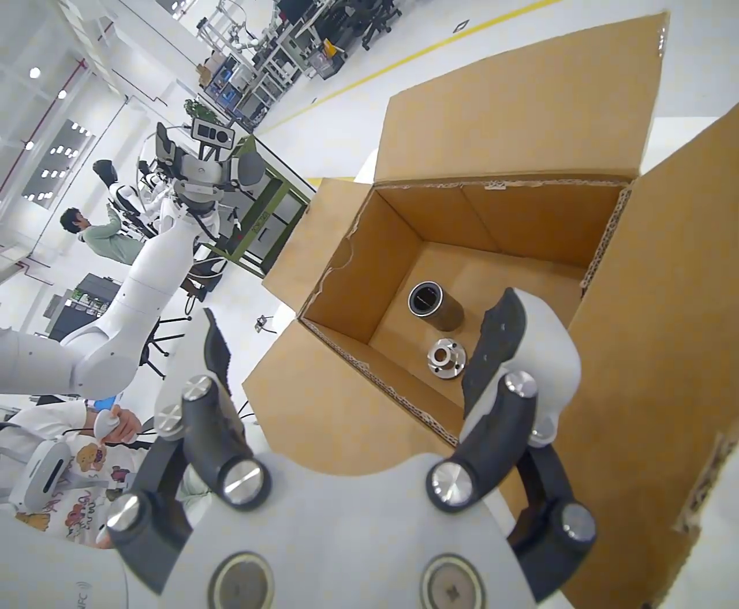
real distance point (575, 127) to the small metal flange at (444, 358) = 294 mm
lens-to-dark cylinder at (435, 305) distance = 351 mm
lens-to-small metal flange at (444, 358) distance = 387 mm
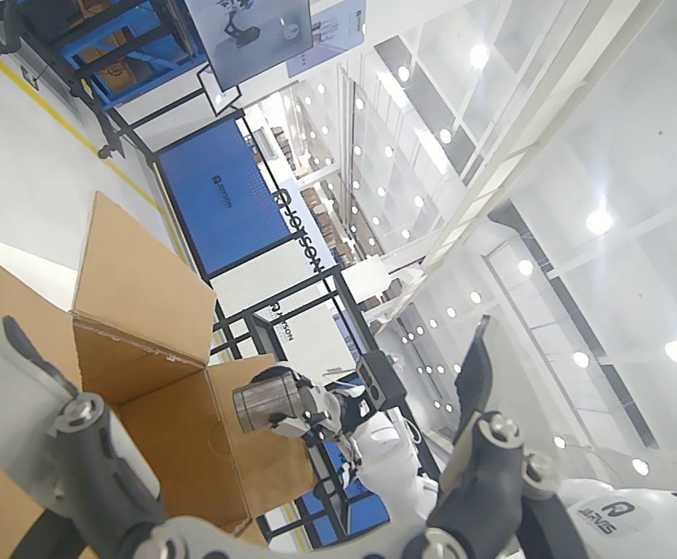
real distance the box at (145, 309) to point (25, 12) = 2726 mm
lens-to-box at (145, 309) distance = 388 mm
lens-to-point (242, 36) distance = 2604 mm
